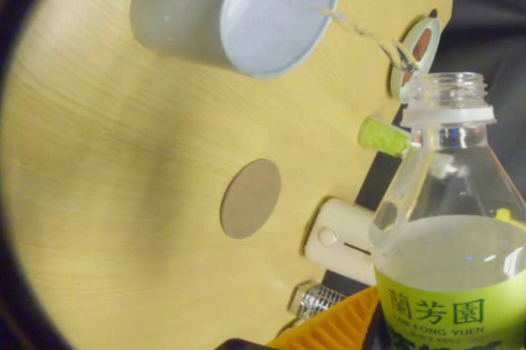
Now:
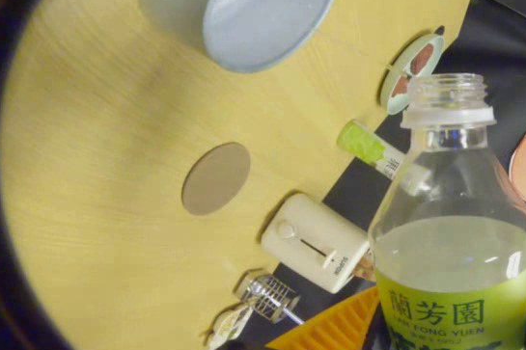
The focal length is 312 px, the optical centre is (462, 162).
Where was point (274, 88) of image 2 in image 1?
[288, 97]
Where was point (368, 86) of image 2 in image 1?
[377, 80]
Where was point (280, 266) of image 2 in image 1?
[328, 274]
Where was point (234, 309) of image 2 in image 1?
[293, 325]
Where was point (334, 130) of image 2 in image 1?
[353, 129]
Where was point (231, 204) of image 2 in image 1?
[270, 221]
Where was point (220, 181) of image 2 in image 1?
[255, 200]
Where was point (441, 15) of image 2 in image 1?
out of view
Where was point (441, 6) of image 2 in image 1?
out of view
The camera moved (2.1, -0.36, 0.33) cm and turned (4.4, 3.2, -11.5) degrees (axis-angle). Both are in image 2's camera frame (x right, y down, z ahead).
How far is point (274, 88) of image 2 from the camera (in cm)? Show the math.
Match in image 1: (288, 97)
Lens distortion: too large to triangulate
Depth ≈ 32.0 cm
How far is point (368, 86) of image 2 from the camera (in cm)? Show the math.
Match in image 1: (377, 80)
Lens distortion: too large to triangulate
Depth ≈ 58.8 cm
